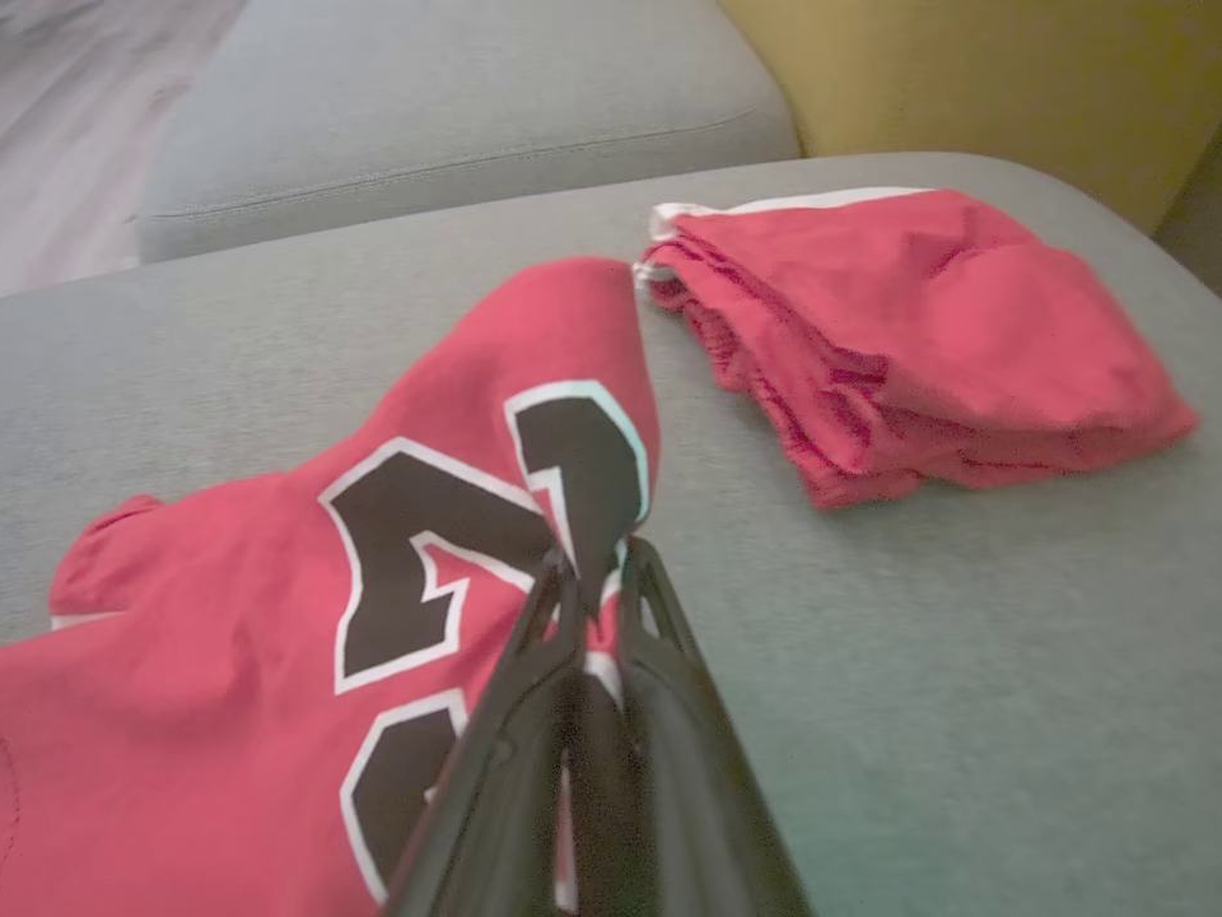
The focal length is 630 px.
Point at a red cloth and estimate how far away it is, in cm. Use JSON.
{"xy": [934, 352], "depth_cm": 18.6}
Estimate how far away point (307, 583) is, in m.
0.143
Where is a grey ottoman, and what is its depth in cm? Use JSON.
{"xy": [369, 110], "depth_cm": 47.9}
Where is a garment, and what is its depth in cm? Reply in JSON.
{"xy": [211, 734], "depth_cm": 14.6}
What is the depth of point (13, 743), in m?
0.159
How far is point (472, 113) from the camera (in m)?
0.469
